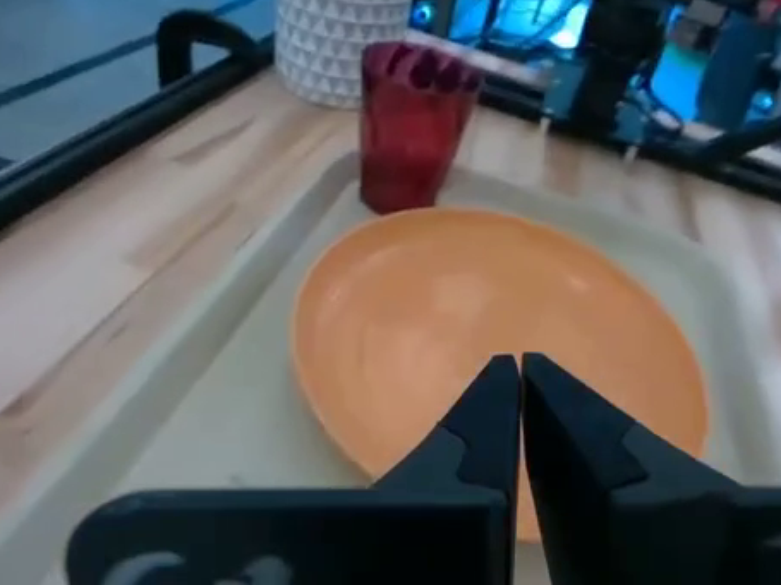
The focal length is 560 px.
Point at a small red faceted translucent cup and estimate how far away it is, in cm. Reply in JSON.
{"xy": [429, 98], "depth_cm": 37.9}
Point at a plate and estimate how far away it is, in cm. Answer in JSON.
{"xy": [448, 285], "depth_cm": 37.7}
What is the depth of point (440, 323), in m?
0.350
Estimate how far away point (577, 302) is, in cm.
39.0
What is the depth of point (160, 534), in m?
0.035
